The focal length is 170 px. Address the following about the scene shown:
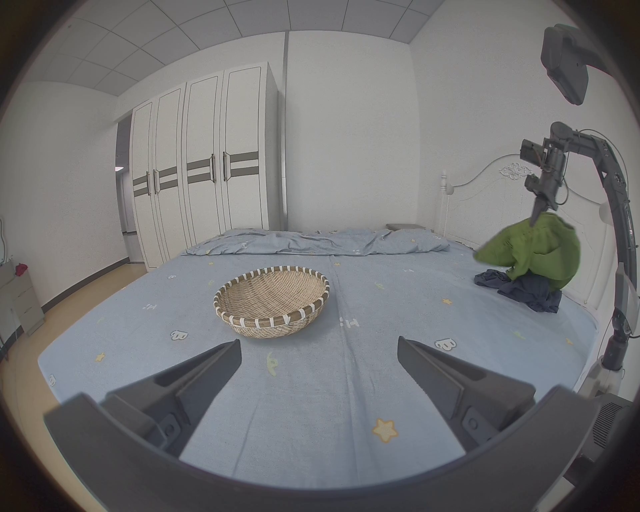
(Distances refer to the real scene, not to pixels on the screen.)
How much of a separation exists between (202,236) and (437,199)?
2245 millimetres

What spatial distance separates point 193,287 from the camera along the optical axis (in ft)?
1.76

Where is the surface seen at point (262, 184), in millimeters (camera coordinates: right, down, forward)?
(-457, -568, 1265)

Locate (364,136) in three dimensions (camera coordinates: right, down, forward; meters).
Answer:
(0.476, -1.296, 1.597)

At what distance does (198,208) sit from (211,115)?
807 mm

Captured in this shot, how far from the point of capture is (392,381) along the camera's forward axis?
24.3 centimetres

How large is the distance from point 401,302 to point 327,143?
5.775 ft

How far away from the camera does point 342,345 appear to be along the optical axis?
32.8 centimetres

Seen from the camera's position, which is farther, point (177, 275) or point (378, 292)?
point (177, 275)

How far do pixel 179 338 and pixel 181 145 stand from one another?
5.407 ft

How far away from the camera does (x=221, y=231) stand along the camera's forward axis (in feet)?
4.48

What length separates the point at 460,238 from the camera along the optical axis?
3.792 ft

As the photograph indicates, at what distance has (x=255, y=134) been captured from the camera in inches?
44.54

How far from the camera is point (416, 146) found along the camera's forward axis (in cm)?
162.8

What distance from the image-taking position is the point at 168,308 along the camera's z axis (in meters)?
0.41

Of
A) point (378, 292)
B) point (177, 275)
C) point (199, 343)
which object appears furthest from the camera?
point (177, 275)

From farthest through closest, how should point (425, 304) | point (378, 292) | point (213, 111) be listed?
point (213, 111), point (378, 292), point (425, 304)

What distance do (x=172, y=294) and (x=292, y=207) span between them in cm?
151.8

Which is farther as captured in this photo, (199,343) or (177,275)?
(177,275)

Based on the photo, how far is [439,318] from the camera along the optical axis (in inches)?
15.21

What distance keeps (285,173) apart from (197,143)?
2.970 feet

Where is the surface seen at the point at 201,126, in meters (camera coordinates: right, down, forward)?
(-0.992, -1.095, 1.052)

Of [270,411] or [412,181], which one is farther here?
[412,181]
